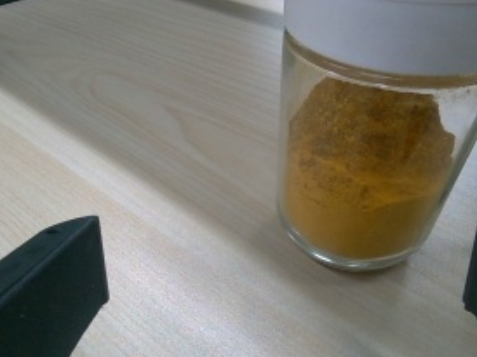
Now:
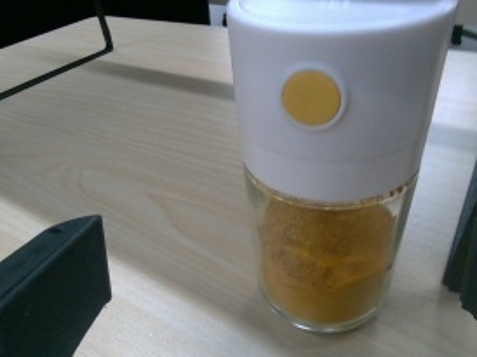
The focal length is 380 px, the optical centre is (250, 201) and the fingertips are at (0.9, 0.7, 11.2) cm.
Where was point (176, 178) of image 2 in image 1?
[197, 94]
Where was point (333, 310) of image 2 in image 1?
[363, 239]
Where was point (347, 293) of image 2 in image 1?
[385, 219]
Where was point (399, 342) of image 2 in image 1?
[432, 292]
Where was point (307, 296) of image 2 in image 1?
[336, 216]
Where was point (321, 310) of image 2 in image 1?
[349, 237]
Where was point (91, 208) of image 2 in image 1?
[101, 112]
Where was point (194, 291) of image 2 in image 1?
[201, 208]
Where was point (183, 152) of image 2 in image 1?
[207, 70]
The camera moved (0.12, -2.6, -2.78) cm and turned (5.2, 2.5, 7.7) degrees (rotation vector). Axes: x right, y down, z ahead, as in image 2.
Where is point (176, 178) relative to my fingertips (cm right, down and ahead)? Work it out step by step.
In image 1: (197, 94)
Lens distortion: small
Without the rotation = (197, 94) rotated by (-5.2, -2.5, -7.7) degrees = (170, 139)
Disparity in y = 139 - 178 = -39 px
Pixels from centre = 139 - 201 = -62 px
Depth = (focal length * move down - pixels from centre * move ahead) / disparity = (380 * (-2.6) - (-62) * (-2.78)) / (-39) = (-988 - 172.36) / (-39) = -1160.36 / (-39) = 29.8 cm
Right of the camera = (x - centre x) * depth / focal length = (176 - 250) * 29.8 / 380 = -5.8 cm
Down from the camera = (y - centre y) * depth / focal length = (178 - 201) * 29.8 / 380 = -1.8 cm
Offset = (right, down, depth) - fingertips = (-5.8, -1.8, 29.8) - (0.9, 0.7, 11.2) = (-6.7, -2.5, 18.6) cm
Is that point where the fingertips would close? no
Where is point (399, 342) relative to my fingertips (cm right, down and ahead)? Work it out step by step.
In image 1: (432, 292)
Lens distortion: small
Without the rotation = (432, 292) rotated by (-5.2, -2.5, -7.7) degrees = (429, 302)
Disparity in y = 302 - 342 = -40 px
Pixels from centre = 302 - 201 = 101 px
Depth = (focal length * move down - pixels from centre * move ahead) / disparity = (380 * (-2.6) - 101 * (-2.78)) / (-40) = (-988 - (-280.78)) / (-40) = -707.22 / (-40) = 17.7 cm
Right of the camera = (x - centre x) * depth / focal length = (399 - 250) * 17.7 / 380 = 6.9 cm
Down from the camera = (y - centre y) * depth / focal length = (342 - 201) * 17.7 / 380 = 6.6 cm
Offset = (right, down, depth) - fingertips = (6.9, 6.6, 17.7) - (0.9, 0.7, 11.2) = (6.0, 5.9, 6.5) cm
Is that point where the fingertips would close? no
